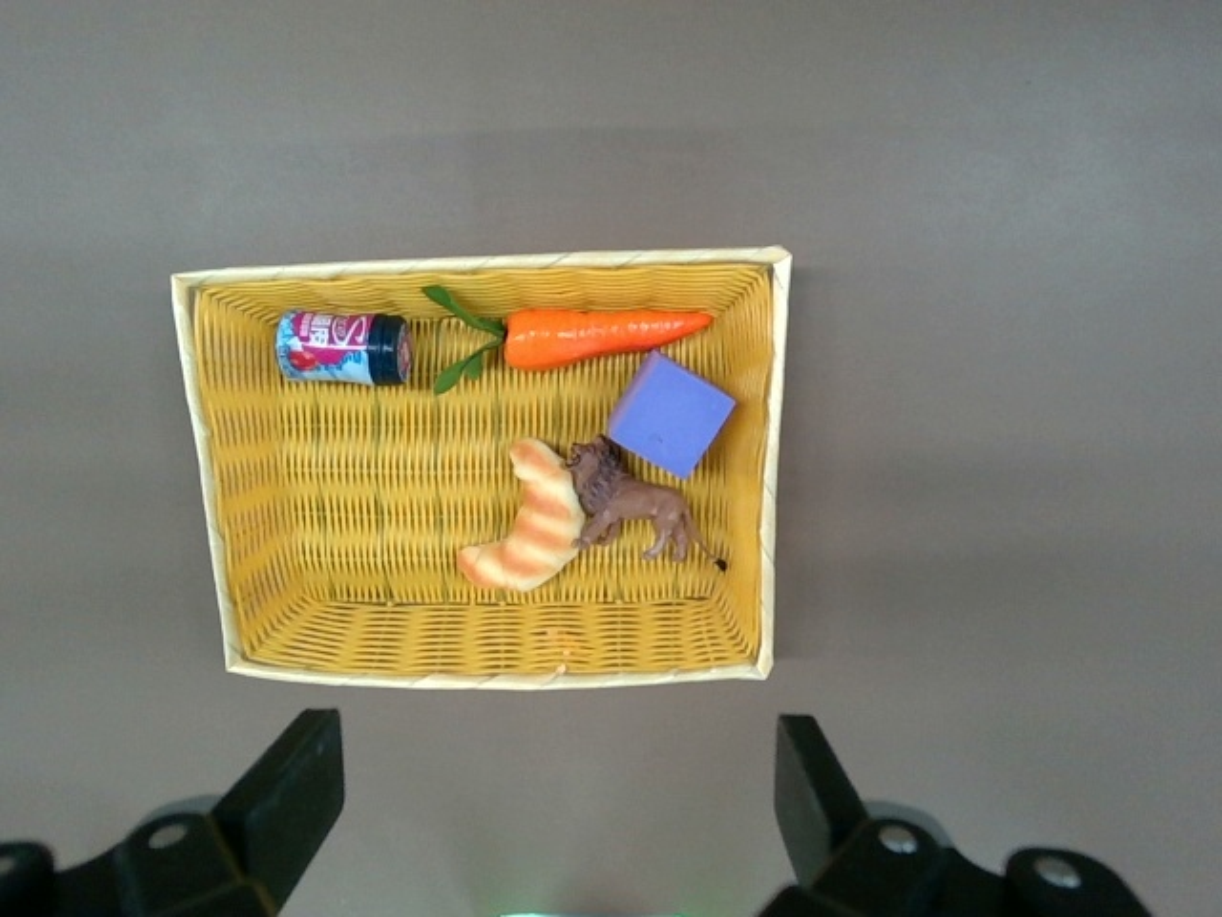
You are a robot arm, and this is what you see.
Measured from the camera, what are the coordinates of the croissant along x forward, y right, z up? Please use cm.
(52.9, -6.8, -7.2)
